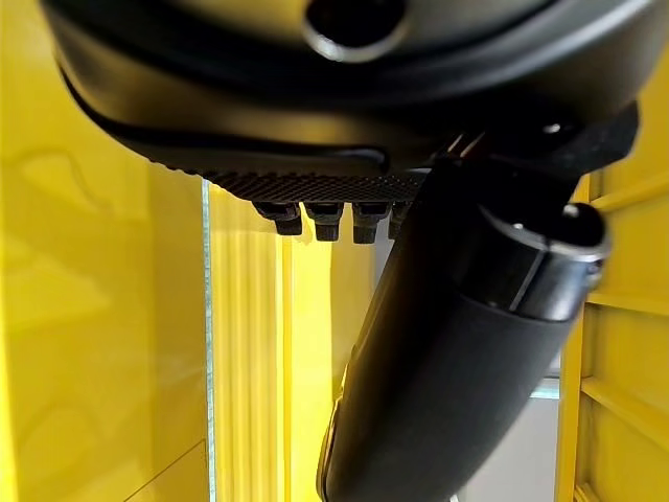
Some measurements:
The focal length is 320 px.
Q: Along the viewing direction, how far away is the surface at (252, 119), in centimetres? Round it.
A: 6 centimetres
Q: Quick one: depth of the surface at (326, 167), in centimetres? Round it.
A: 7 centimetres
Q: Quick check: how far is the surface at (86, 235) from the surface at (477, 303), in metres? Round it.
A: 0.15 metres
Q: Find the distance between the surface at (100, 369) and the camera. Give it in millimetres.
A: 136 millimetres
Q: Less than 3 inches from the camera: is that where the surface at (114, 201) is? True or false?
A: false
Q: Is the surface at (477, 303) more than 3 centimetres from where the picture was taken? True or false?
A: true
